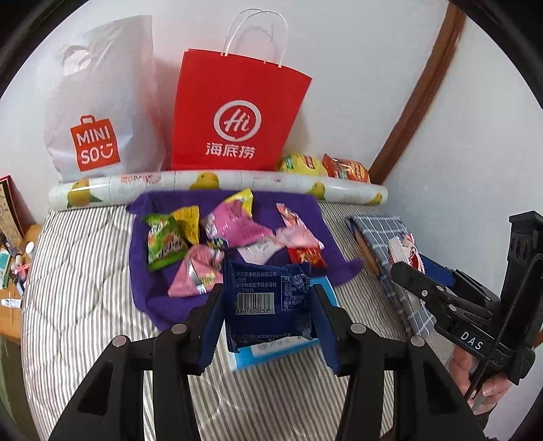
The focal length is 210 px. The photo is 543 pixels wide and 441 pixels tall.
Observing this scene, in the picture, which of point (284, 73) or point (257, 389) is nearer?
point (257, 389)

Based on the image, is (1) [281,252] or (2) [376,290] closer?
(1) [281,252]

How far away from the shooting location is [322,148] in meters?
0.588

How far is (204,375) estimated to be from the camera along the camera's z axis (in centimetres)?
20.9

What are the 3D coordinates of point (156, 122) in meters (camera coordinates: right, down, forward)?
(-0.205, -0.209, 0.304)

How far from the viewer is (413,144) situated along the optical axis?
1.840 feet

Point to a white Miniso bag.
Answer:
(98, 112)

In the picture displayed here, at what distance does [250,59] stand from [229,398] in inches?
18.95

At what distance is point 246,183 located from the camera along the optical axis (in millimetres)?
385

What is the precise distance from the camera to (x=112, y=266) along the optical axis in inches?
9.93

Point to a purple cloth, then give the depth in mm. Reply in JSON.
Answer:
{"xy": [153, 299], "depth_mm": 214}

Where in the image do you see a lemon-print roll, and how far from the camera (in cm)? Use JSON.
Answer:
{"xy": [217, 187], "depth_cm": 36.7}

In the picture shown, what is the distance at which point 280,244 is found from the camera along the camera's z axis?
1.183 ft

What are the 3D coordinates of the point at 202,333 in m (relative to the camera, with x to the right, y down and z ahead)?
(-0.026, 0.039, 0.074)

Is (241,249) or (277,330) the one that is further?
(241,249)

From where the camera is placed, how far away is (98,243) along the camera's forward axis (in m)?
0.263

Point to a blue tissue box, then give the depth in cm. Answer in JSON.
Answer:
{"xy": [282, 349], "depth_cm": 20.8}

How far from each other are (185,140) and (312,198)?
0.936 feet

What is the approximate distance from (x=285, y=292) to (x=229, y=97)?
31.9 cm

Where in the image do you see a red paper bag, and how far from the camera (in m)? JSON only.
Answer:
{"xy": [234, 115], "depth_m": 0.317}

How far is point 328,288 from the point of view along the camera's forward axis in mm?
279

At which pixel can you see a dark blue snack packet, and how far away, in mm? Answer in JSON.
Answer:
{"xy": [268, 302], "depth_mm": 114}

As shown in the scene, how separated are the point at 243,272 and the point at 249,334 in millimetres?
37
